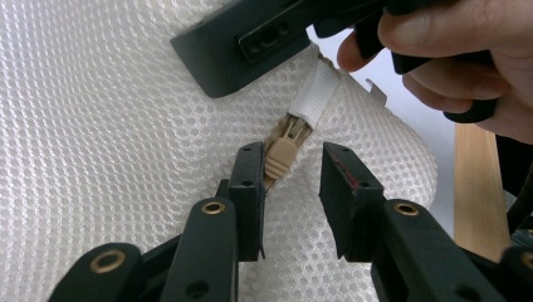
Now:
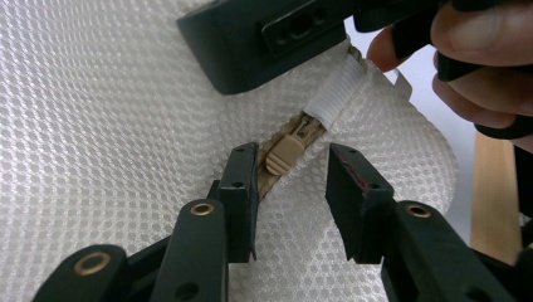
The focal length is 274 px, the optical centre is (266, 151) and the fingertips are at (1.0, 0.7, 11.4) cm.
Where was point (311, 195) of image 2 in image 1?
[304, 197]
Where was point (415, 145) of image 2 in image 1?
[396, 141]
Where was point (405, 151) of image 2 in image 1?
[388, 147]
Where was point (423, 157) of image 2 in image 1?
[404, 153]
